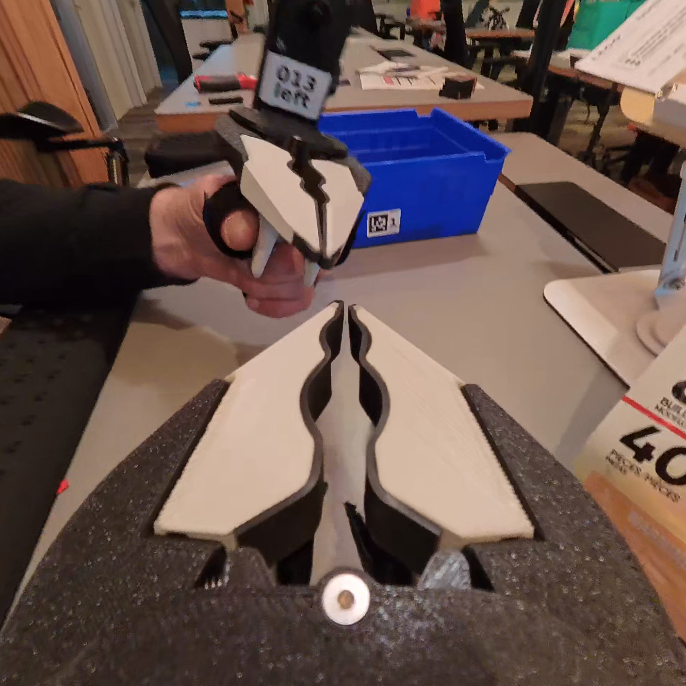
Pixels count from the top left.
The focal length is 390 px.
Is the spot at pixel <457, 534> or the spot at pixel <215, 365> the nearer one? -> spot at pixel <457, 534>
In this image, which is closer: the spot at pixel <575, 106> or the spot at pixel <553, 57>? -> spot at pixel <553, 57>
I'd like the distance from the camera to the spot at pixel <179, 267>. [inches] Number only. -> 12.6
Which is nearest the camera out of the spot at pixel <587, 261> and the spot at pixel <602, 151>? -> spot at pixel <587, 261>
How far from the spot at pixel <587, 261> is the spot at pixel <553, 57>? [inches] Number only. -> 112.6
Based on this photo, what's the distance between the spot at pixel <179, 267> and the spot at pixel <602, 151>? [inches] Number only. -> 142.3
